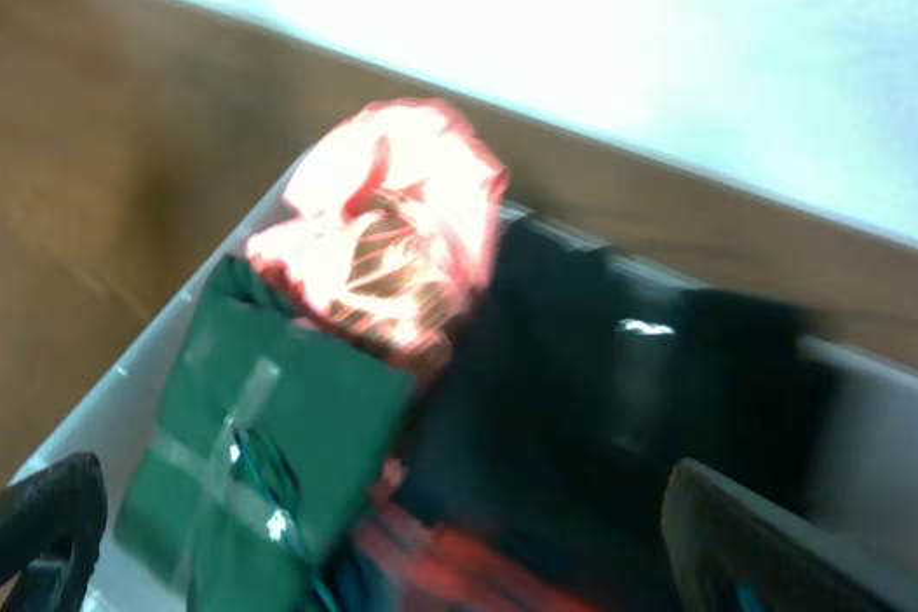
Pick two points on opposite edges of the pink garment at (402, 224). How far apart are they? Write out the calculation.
Real size ≈ 12.3 cm
Edges: (303, 158), (487, 281)
Size in the image = √((487 − 303)² + (281 − 158)²) = 221 px
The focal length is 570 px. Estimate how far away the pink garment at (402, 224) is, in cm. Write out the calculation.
Distance = focal length × real size / size in the image = 570 × 12.3 / 221 = 31.7 cm
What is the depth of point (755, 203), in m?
0.465
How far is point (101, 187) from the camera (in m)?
0.549
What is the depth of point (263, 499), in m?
0.252
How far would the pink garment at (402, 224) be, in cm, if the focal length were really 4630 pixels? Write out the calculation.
Distance = focal length × real size / size in the image = 4630 × 12.3 / 221 = 257.7 cm
